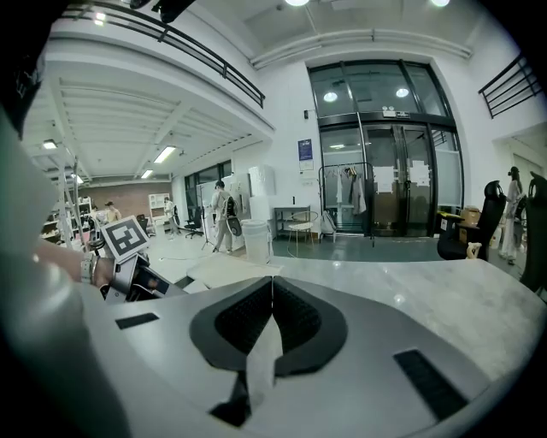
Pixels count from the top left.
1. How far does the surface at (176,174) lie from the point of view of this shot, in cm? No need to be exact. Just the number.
453
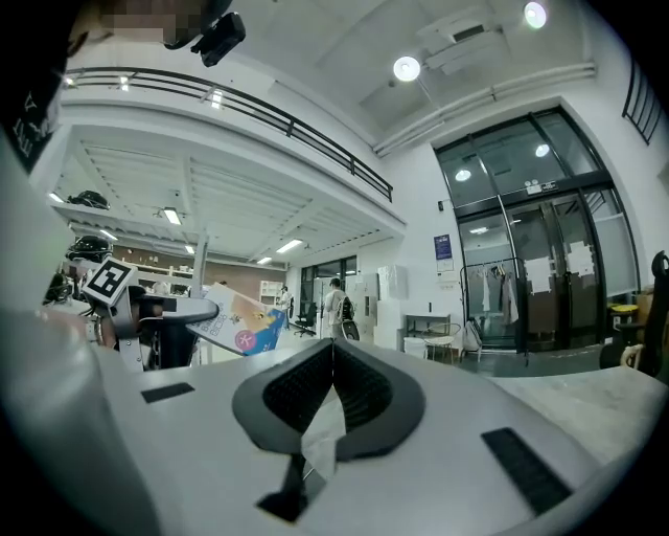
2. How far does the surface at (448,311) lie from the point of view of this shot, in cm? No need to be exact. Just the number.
221
